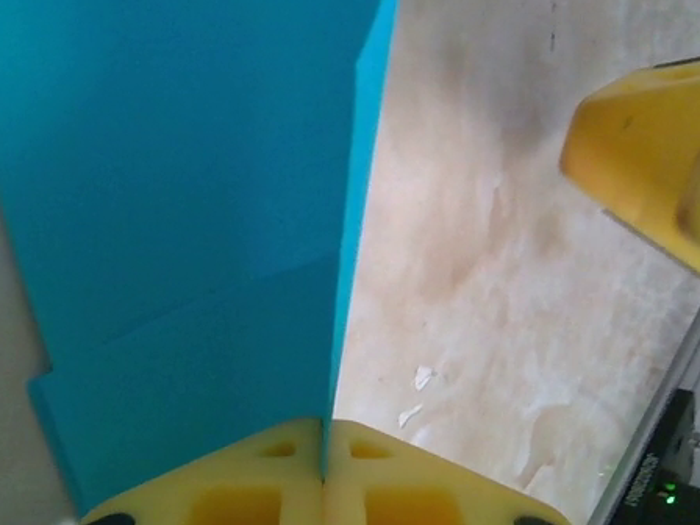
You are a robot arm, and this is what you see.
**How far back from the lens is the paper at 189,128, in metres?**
Approximately 0.094 metres.

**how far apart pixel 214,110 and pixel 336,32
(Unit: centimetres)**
roughly 2.8 centimetres

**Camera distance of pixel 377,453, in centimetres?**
8.2 centimetres.

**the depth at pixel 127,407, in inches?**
I'd estimate 3.7 inches.

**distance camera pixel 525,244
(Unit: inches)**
8.1 inches or so.

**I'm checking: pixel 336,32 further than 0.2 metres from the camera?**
nope

